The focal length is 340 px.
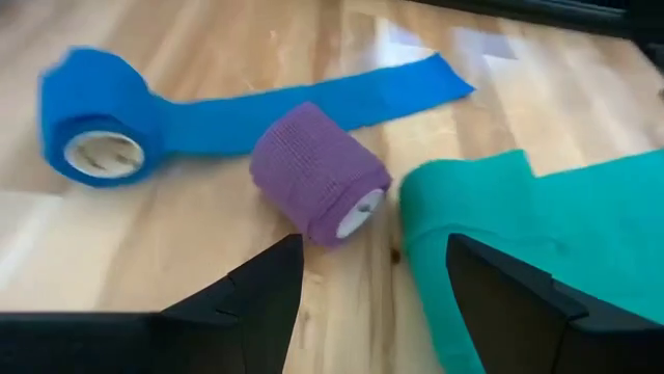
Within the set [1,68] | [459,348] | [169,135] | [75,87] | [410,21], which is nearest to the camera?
[459,348]

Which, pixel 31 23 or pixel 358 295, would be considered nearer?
pixel 358 295

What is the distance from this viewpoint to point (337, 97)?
0.246 meters

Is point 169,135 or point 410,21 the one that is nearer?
point 169,135

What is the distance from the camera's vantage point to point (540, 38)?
359mm

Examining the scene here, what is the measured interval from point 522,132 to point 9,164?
328 mm

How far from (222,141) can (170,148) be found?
0.102 ft

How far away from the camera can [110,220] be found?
6.47 inches

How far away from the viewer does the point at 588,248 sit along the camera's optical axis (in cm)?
19.6

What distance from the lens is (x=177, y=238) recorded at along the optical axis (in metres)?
0.165

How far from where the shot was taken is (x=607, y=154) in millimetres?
259

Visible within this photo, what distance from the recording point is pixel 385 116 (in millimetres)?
242

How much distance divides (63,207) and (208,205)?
0.226ft

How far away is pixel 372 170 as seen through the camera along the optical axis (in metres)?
0.150

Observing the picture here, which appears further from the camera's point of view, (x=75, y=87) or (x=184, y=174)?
(x=184, y=174)

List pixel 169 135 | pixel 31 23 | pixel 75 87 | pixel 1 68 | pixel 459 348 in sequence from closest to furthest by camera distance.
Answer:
pixel 459 348
pixel 75 87
pixel 169 135
pixel 1 68
pixel 31 23

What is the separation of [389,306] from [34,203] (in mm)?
181

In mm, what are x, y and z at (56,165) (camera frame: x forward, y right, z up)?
(151, -127, 11)

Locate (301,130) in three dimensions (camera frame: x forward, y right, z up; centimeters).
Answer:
(15.5, -1.6, 2.8)

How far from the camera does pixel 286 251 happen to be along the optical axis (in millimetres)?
87

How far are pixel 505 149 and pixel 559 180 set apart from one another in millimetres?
41

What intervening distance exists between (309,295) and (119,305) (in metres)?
0.082

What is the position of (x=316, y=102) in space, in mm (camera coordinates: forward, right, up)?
(238, -13, 63)
